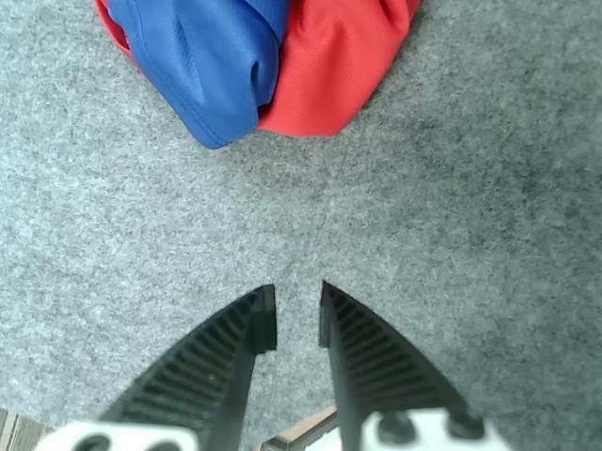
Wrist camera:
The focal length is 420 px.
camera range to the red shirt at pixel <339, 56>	17 cm
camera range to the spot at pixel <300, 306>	24 cm
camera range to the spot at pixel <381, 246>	22 cm
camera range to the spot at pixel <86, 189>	24 cm
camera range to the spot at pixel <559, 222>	22 cm
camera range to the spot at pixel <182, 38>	18 cm
